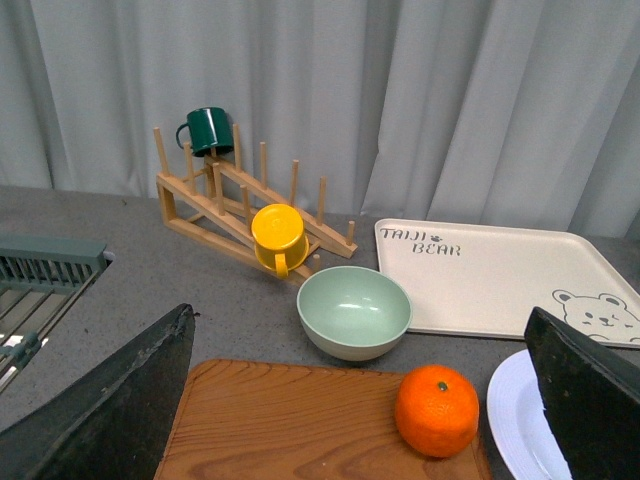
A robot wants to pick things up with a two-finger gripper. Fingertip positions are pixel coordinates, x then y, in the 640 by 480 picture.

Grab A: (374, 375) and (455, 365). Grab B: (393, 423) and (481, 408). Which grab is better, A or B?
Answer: B

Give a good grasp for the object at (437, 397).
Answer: [[390, 389], [485, 433]]

